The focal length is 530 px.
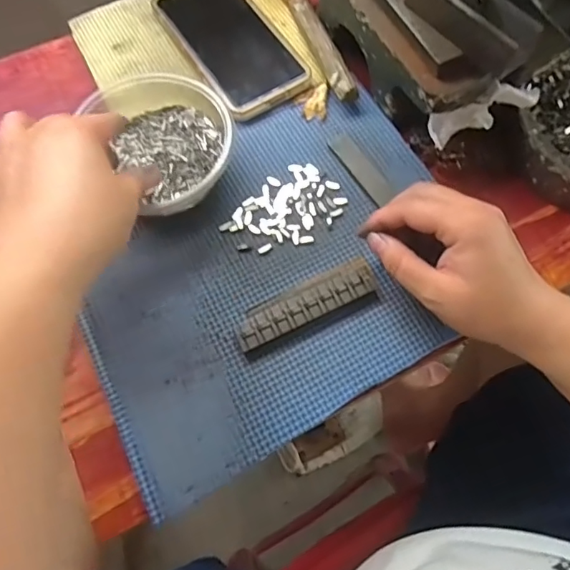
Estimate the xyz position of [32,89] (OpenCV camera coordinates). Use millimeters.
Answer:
(-217, -169, 453)

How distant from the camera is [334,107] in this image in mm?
422

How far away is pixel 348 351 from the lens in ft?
1.177

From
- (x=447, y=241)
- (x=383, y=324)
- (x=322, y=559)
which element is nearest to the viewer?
(x=447, y=241)

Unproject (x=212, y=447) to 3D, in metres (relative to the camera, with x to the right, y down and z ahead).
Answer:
(-0.044, 0.099, 0.335)

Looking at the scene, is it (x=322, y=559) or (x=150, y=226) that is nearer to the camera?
(x=150, y=226)

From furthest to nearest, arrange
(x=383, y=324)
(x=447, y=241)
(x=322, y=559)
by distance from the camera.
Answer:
(x=322, y=559) → (x=383, y=324) → (x=447, y=241)

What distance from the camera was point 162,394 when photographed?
349 millimetres

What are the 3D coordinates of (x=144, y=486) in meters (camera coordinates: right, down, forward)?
(-0.084, 0.120, 0.332)

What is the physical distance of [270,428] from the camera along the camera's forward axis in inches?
13.34

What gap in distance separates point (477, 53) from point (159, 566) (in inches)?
38.37

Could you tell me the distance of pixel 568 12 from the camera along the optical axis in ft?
1.451

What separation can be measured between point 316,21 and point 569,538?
46.0cm

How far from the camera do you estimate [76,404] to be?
0.368 m

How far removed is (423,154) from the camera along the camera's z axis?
0.413 meters

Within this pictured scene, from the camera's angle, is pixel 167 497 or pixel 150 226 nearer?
pixel 167 497

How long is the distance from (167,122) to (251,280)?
14.0 cm

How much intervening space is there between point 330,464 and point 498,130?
807mm

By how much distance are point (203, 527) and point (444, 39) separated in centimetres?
92.7

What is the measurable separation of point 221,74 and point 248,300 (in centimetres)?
19.4

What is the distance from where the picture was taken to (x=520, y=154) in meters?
0.399

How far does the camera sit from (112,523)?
0.333 metres
